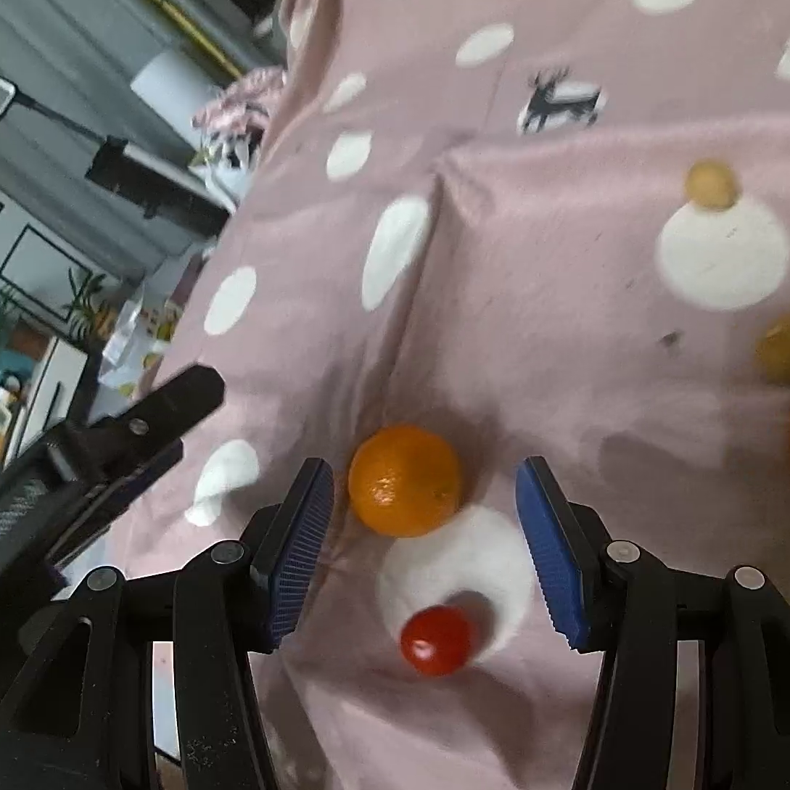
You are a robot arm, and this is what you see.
- Would shifting the orange @ column 403, row 474 to the left, in the camera's view, reduce its clearance from the pale round fruit @ column 710, row 186?
- no
- If a scanner moves across this frame left to right, which of the pale round fruit @ column 710, row 186 or the orange @ column 403, row 474 gets scanned earlier?
- the orange
